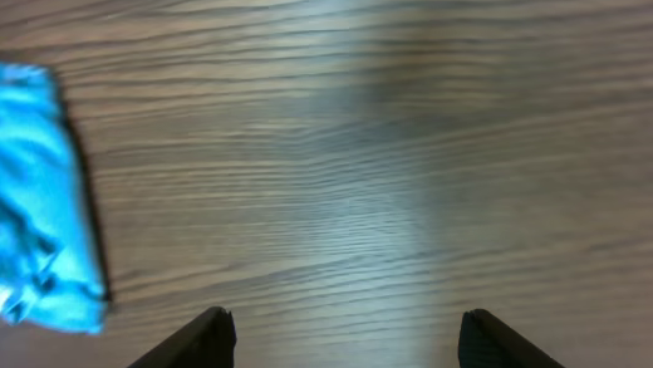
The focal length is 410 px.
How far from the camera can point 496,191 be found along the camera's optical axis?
0.234m

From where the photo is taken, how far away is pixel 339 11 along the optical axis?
20.2cm

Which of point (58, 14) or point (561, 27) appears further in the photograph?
point (58, 14)

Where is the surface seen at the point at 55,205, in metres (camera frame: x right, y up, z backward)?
(-0.169, -0.013, -0.261)

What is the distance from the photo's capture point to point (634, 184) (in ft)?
0.722

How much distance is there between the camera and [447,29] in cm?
19.8

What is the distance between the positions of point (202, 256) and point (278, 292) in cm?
5.8

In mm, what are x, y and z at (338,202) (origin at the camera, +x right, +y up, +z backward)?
(8, -12, -252)

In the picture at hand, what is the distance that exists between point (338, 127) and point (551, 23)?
0.390 ft

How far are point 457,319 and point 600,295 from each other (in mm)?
93

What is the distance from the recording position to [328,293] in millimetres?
286

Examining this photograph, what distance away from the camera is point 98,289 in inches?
11.70

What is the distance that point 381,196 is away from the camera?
0.806ft

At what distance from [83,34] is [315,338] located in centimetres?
24.8

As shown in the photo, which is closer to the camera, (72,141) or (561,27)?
(561,27)

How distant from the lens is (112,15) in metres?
0.220

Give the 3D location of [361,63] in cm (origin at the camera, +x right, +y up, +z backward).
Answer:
(1.8, 6.3, -21.2)

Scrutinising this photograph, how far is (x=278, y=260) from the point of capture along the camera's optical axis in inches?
10.98

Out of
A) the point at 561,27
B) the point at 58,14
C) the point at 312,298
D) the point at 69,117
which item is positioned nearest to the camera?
the point at 561,27

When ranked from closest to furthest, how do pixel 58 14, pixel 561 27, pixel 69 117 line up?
pixel 561 27 < pixel 58 14 < pixel 69 117

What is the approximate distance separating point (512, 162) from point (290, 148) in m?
0.127

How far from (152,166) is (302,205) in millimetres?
96
